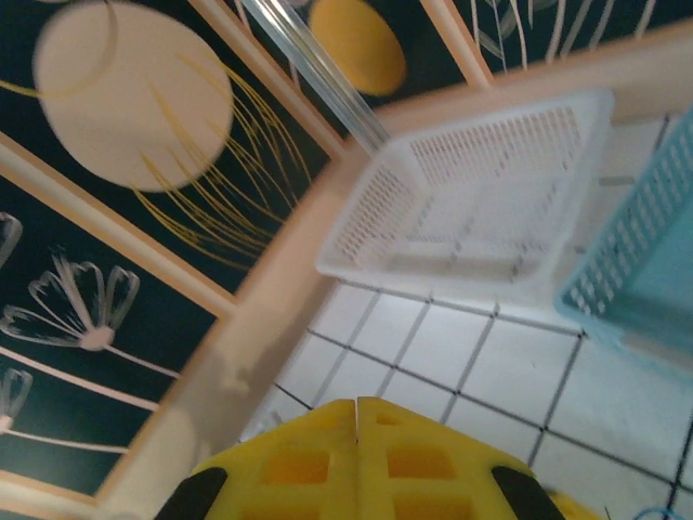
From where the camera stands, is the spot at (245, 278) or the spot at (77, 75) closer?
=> Of the spot at (245, 278) and the spot at (77, 75), the one in front from the camera's view is the spot at (77, 75).
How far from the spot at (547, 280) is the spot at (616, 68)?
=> The distance separating the spot at (616, 68) and the spot at (547, 280) is roughly 300 millimetres.
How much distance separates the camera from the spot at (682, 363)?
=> The spot at (682, 363) has a depth from the camera of 279 millimetres.
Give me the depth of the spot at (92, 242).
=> The photo places the spot at (92, 242) at a depth of 581 millimetres.
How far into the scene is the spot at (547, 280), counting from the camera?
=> The camera's distance to the spot at (547, 280) comes out to 361 millimetres.
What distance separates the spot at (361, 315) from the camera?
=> Looking through the camera, the spot at (361, 315) is about 650 millimetres away.
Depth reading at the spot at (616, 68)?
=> The photo places the spot at (616, 68) at a depth of 483 millimetres.
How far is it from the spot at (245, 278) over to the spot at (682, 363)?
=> The actual distance between the spot at (245, 278) and the spot at (682, 363) is close to 591 millimetres.
